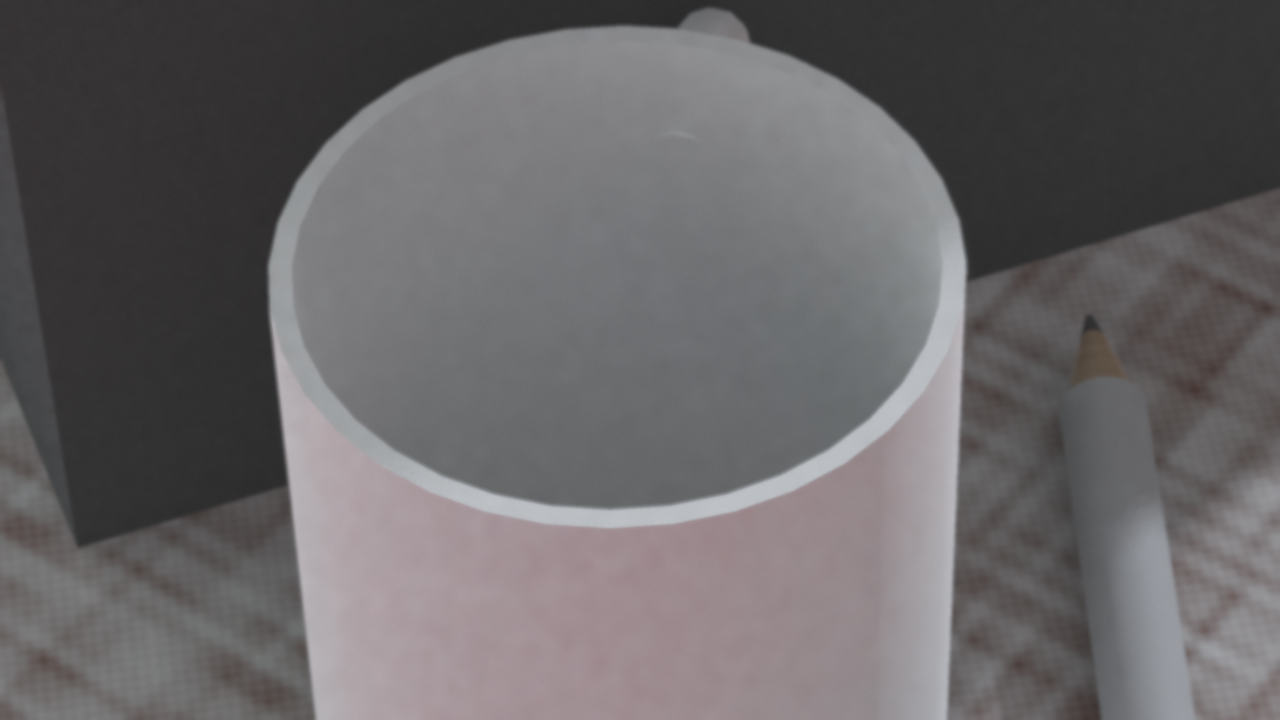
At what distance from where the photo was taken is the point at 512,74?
0.652 m

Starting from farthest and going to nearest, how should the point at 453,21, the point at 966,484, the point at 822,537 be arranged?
the point at 966,484 > the point at 453,21 > the point at 822,537

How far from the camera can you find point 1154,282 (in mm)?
766

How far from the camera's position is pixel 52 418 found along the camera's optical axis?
0.714 m

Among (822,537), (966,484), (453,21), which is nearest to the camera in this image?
(822,537)

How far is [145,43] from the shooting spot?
664 millimetres

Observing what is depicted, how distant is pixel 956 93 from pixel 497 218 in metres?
0.097

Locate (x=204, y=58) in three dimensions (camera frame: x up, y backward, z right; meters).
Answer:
(0.043, -0.670, -0.062)

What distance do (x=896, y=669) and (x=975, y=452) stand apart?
0.349 feet

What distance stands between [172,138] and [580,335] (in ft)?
0.218

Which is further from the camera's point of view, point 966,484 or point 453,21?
point 966,484

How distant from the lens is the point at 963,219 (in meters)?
0.756

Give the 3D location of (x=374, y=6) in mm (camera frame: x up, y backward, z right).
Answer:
(51, -676, -38)

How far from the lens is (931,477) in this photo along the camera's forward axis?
0.623 metres

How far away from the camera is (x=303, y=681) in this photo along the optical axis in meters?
0.713

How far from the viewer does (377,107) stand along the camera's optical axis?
64.3 centimetres

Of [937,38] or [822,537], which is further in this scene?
[937,38]

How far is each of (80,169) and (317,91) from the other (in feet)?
0.118

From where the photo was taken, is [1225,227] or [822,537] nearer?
[822,537]

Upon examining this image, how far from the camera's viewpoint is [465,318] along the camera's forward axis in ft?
2.236

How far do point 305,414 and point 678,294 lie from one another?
9.2 centimetres

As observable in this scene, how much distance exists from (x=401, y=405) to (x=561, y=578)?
0.090 meters

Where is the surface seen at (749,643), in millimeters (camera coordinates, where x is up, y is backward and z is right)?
(-37, -612, 14)
